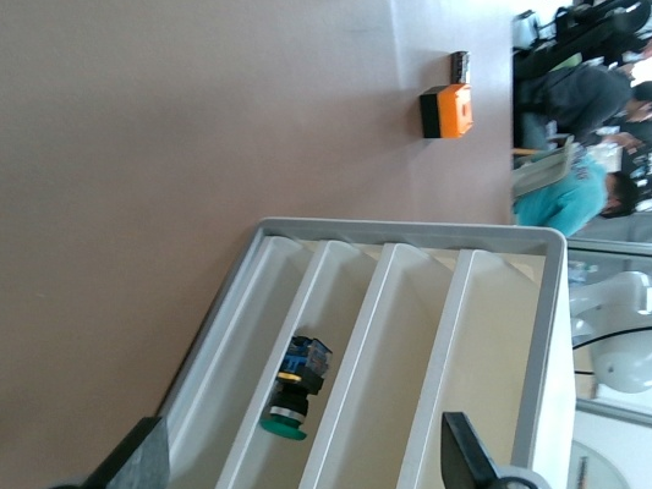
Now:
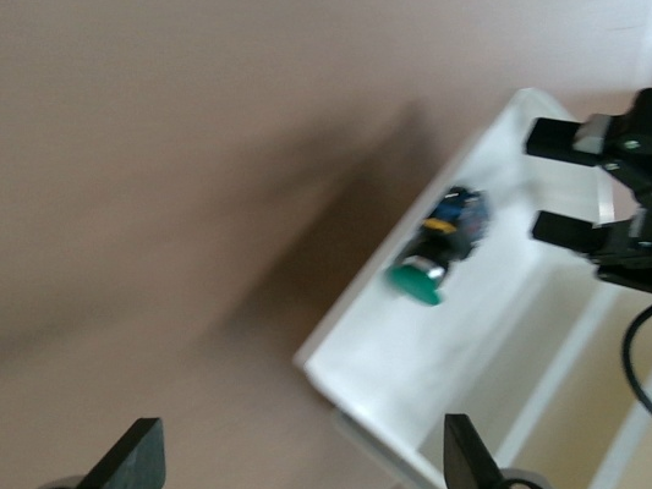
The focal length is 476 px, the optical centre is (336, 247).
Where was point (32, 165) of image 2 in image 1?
out of view
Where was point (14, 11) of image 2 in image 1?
out of view
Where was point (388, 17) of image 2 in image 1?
[9, 13]
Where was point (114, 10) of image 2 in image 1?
out of view
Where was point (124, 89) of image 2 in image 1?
out of view
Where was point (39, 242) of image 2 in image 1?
out of view
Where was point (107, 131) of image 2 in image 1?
out of view
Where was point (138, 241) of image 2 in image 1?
out of view
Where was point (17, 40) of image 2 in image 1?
out of view
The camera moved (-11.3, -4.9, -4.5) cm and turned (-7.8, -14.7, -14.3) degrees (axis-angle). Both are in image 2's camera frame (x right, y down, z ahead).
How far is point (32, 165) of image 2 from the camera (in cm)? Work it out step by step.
Same point in image 1: out of view, so can't triangulate
Estimated depth ≈ 22.7 cm
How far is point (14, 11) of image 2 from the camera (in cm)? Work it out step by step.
Same point in image 1: out of view, so can't triangulate
Estimated depth ≈ 20.3 cm
